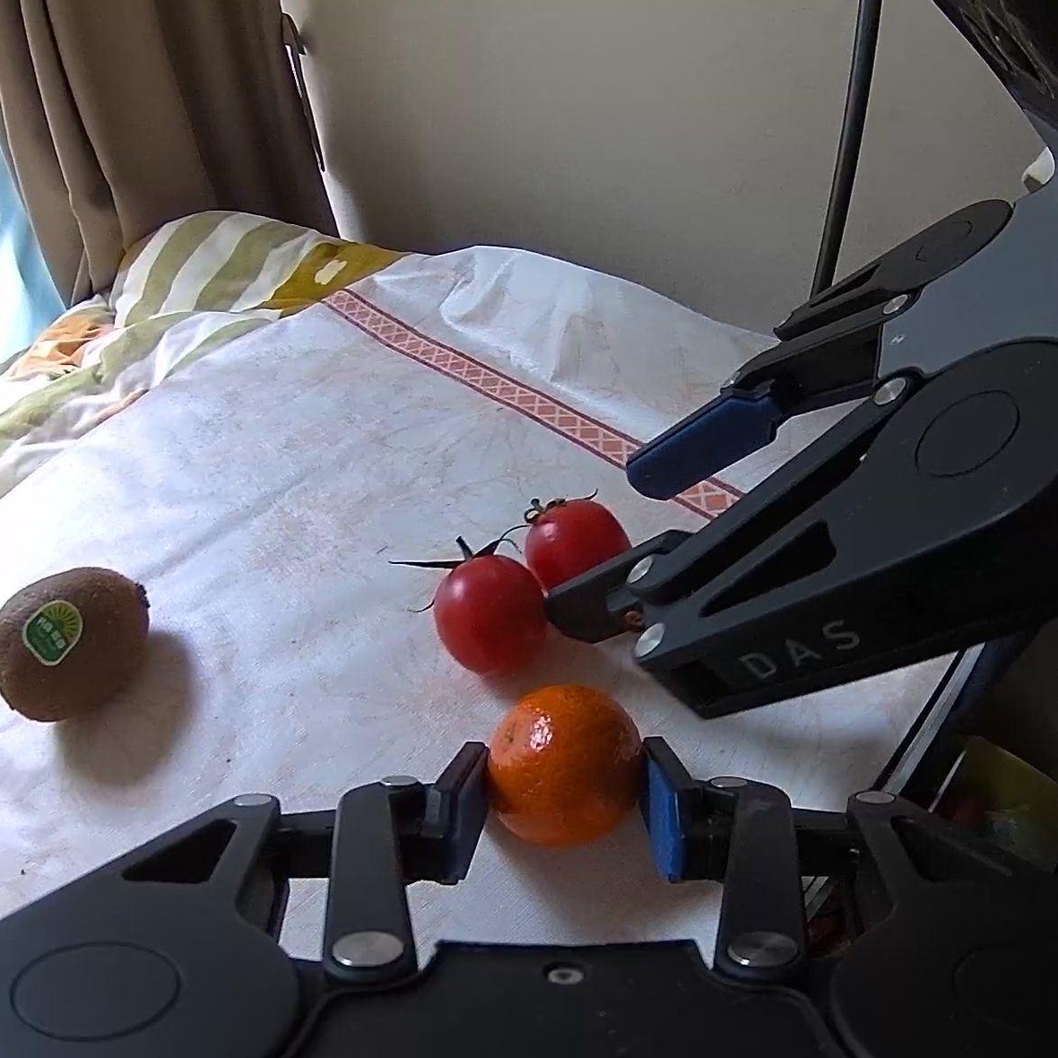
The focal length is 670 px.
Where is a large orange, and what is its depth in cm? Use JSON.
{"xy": [563, 770], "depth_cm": 12.9}
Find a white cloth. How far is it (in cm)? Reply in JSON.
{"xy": [259, 491], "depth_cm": 25.6}
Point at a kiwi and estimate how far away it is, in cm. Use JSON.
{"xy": [70, 641], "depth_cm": 16.7}
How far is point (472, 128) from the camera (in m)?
0.836
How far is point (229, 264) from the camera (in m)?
0.861
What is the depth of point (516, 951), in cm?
6.4
